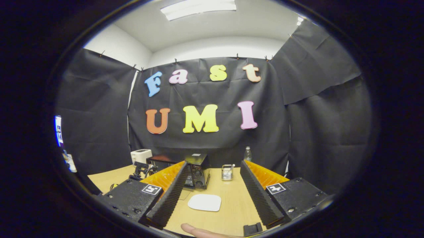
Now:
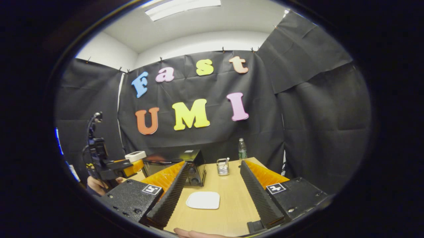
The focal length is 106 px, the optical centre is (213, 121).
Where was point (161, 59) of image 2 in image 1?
[175, 60]
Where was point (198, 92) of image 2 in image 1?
[210, 98]
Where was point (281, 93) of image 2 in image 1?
[291, 104]
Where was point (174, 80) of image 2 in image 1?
[187, 83]
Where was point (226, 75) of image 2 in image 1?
[238, 82]
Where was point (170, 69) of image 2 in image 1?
[184, 72]
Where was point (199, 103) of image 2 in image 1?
[210, 108]
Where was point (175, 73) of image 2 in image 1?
[189, 76]
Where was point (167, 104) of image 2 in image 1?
[179, 106]
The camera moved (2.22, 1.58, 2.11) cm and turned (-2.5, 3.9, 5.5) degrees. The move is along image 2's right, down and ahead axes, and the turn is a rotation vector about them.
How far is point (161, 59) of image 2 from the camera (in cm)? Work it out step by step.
Same point in image 1: (175, 60)
Lens distortion: too large to triangulate
Depth ≈ 112.1 cm
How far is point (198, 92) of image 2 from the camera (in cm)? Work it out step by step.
Same point in image 1: (210, 98)
Lens distortion: too large to triangulate
Depth ≈ 106.5 cm
